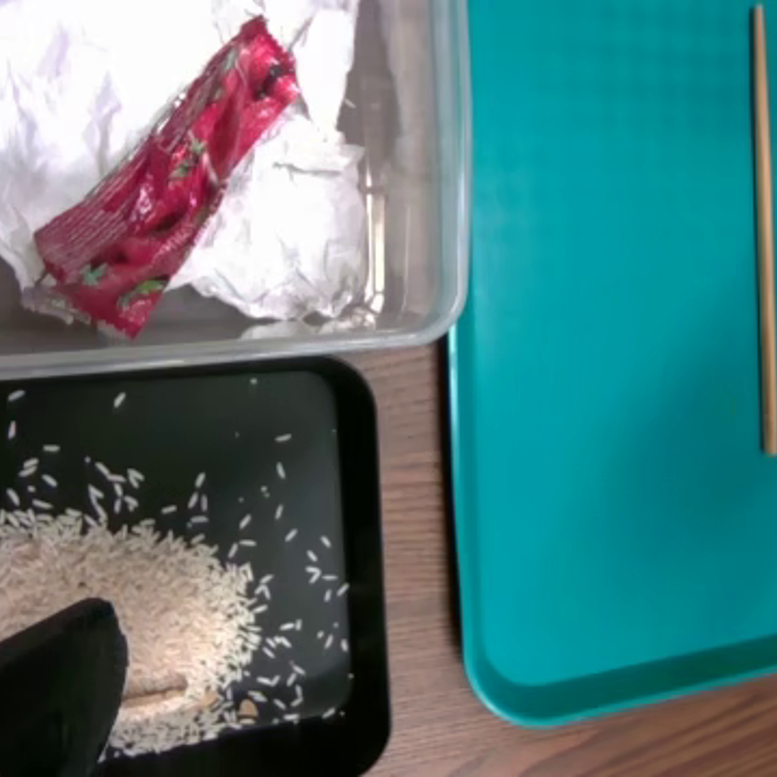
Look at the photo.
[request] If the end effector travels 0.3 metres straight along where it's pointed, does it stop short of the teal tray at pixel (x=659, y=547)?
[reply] No.
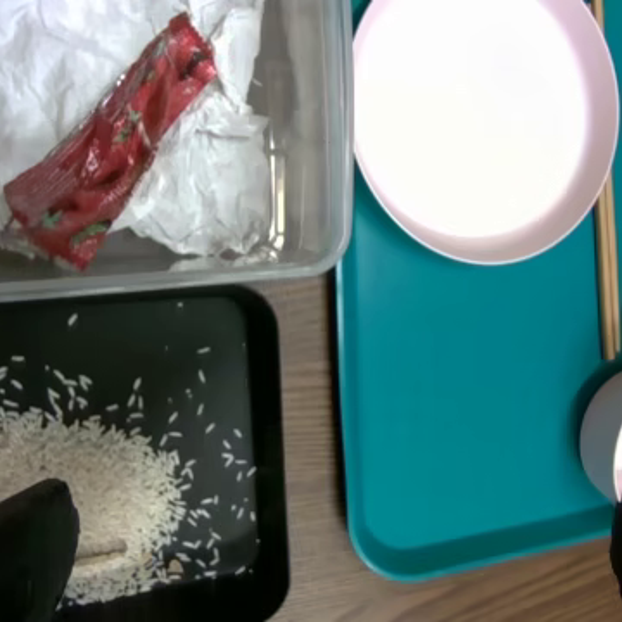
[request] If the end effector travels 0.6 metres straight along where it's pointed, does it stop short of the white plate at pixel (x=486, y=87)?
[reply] No.
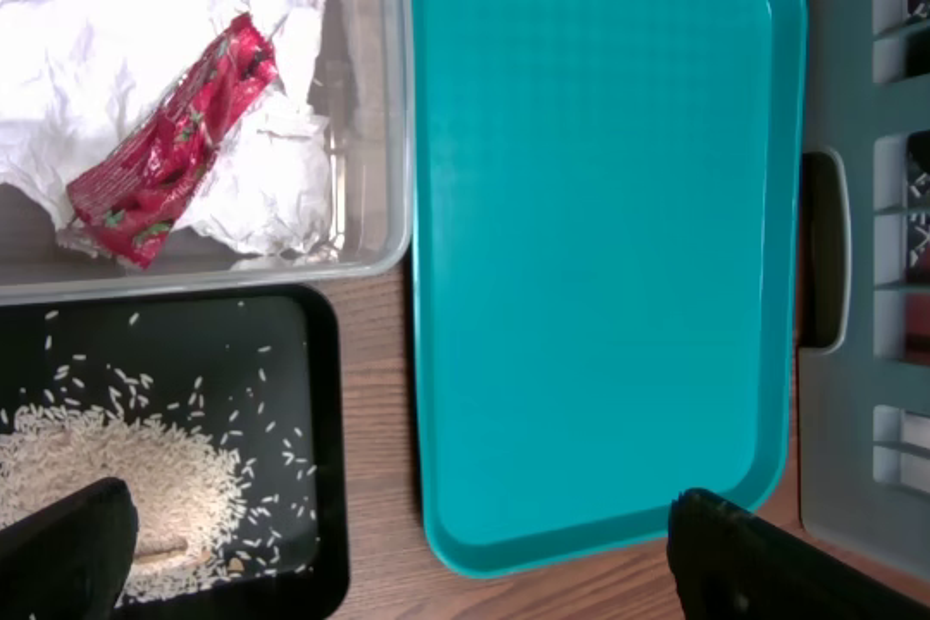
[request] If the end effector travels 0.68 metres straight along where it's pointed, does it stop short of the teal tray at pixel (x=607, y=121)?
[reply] No.
